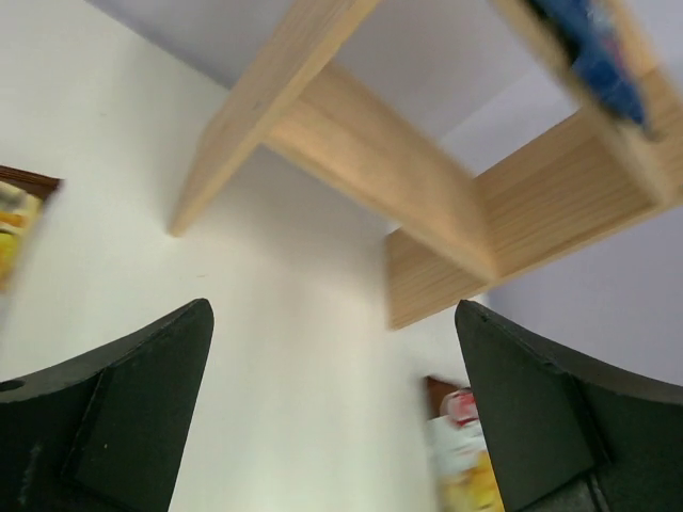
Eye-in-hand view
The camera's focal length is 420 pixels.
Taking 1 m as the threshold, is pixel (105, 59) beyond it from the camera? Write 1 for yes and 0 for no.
0
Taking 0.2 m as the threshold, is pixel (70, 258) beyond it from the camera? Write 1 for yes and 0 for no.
1
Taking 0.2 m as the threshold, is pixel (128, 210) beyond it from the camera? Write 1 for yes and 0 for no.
1
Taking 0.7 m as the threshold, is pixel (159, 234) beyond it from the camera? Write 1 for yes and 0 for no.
0
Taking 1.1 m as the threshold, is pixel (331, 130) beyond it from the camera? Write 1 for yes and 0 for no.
0
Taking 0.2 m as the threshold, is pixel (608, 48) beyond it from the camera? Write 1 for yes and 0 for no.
1
